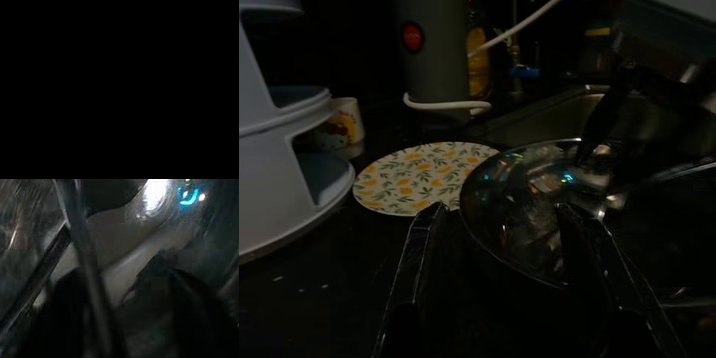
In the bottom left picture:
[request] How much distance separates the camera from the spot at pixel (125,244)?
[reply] 14.8 cm
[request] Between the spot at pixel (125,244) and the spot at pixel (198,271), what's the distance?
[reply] 3.4 cm
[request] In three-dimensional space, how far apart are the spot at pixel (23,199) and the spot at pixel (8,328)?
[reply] 5.2 cm
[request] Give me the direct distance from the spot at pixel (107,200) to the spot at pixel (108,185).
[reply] 0.7 cm
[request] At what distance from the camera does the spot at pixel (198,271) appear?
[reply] 14.8 cm
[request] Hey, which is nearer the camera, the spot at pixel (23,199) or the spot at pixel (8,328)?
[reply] The spot at pixel (8,328)
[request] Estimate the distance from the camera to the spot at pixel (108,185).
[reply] 14.4 cm
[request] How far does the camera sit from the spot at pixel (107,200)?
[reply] 14.6 cm
